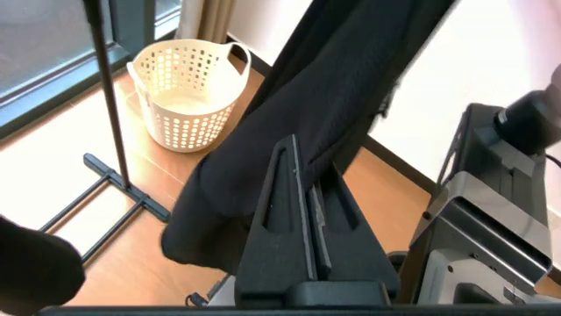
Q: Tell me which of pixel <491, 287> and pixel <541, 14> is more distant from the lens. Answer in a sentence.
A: Measured from the camera, the farther of pixel <491, 287> and pixel <541, 14> is pixel <541, 14>.
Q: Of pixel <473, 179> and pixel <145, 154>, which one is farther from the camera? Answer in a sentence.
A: Looking at pixel <145, 154> and pixel <473, 179>, the one further back is pixel <145, 154>.
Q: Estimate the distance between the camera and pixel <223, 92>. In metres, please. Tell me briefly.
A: By my estimate, pixel <223, 92> is 1.270 meters from the camera.
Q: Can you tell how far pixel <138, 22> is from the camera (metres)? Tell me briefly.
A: Pixel <138, 22> is at a depth of 1.179 meters.
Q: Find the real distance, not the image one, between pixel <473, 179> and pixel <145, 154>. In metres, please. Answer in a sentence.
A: In the real scene, pixel <473, 179> and pixel <145, 154> are separated by 1.137 meters, point to point.
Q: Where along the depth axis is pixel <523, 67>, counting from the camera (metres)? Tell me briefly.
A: The depth of pixel <523, 67> is 1.070 meters.
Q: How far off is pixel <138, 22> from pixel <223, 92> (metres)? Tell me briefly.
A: distance from pixel <223, 92> to pixel <138, 22> is roughly 0.450 meters
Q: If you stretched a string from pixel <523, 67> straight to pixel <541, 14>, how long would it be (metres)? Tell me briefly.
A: The estimated distance from pixel <541, 14> to pixel <523, 67> is 0.185 meters.
